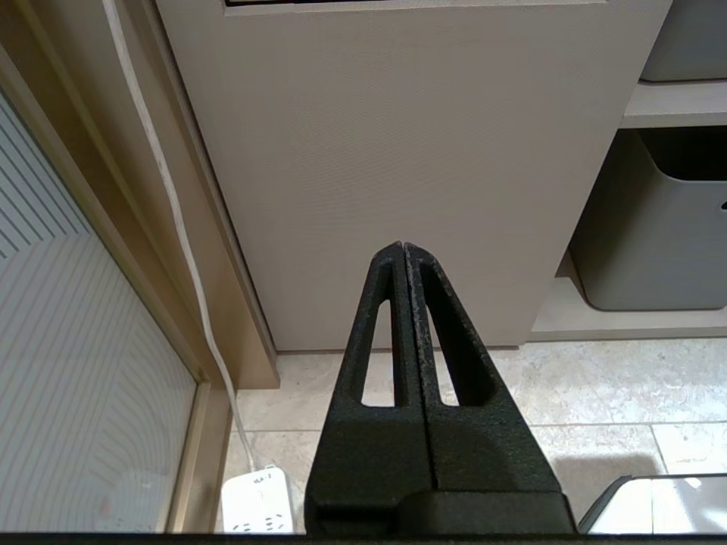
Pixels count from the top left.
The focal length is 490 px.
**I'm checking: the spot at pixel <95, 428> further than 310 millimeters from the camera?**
Yes.

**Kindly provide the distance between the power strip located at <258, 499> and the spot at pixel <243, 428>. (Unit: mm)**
129 millimeters.

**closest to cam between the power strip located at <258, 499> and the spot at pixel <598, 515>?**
The spot at pixel <598, 515>.

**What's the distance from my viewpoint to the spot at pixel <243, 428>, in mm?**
781 millimeters.

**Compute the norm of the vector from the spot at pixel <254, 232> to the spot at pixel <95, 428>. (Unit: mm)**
268 millimeters.

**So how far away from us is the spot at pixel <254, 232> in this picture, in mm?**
597 millimeters.

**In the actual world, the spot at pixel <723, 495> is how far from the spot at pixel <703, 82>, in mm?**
405 millimeters.

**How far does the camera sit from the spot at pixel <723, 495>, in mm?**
442 millimeters.

